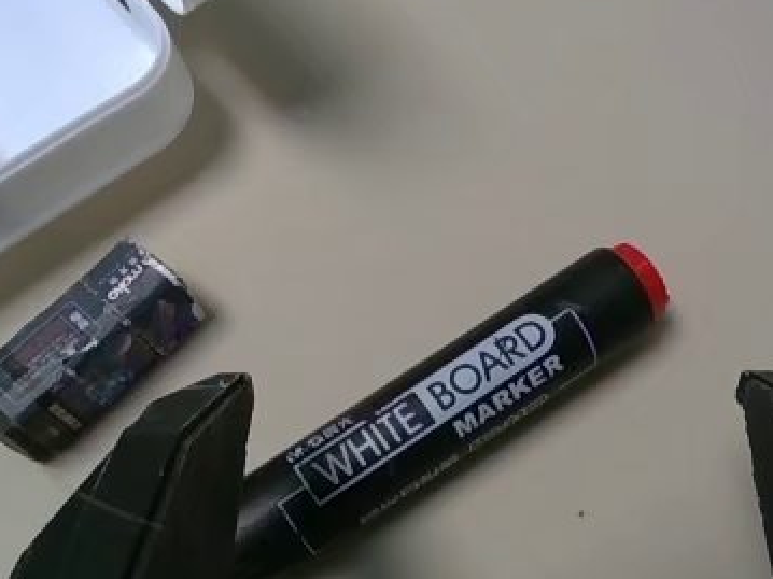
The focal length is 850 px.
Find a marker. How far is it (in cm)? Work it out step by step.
Position in the image: (442, 410)
Endpoints: (399, 376), (457, 464)
Size in pixels = sqrt((457 - 399)^2 + (464 - 376)^2) = 105 px
True size ≈ 1.8 cm
Depth = focal length * true size / size in pixels = 850 * 1.8 / 105 = 14.6 cm
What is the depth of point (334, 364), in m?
0.164
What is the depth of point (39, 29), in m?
0.199
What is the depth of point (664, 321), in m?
0.164
